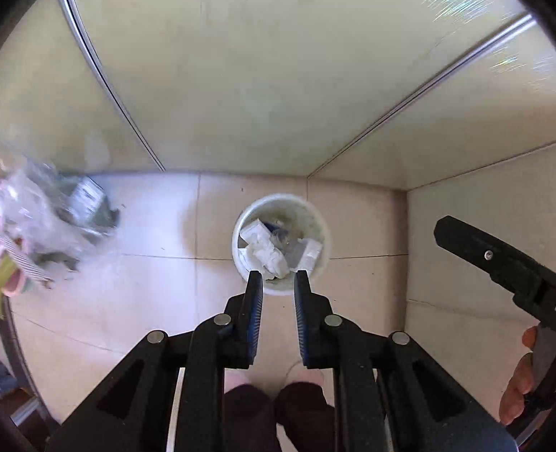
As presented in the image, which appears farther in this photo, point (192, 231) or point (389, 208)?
point (389, 208)

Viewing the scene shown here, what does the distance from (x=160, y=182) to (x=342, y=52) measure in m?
0.48

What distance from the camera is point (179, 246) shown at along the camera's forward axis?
484 mm

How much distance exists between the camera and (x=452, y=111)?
0.22m

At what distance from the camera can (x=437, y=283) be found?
0.47 m

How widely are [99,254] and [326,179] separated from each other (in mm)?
627

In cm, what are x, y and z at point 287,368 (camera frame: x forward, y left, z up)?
(50.7, -2.4, -38.3)

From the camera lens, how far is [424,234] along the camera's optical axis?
0.53m

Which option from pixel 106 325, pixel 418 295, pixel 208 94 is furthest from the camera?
pixel 418 295

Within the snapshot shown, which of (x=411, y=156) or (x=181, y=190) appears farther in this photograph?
(x=181, y=190)

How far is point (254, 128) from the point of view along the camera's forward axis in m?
0.33

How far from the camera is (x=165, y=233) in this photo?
0.48 meters

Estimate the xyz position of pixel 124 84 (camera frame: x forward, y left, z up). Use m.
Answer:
(0.179, 0.189, 0.171)

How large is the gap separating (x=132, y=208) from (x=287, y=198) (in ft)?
1.28

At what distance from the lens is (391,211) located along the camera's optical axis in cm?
58.2

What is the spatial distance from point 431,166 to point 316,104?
1.042 feet

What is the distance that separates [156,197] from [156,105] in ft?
0.93

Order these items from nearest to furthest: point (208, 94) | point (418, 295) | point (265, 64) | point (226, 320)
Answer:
point (226, 320)
point (265, 64)
point (208, 94)
point (418, 295)

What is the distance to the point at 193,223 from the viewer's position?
493 mm

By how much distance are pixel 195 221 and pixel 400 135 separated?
462 mm

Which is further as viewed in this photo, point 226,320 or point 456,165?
point 456,165

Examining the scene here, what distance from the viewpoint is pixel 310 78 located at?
0.21m

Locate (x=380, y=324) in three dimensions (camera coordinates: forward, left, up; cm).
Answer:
(56.5, -30.4, -29.4)
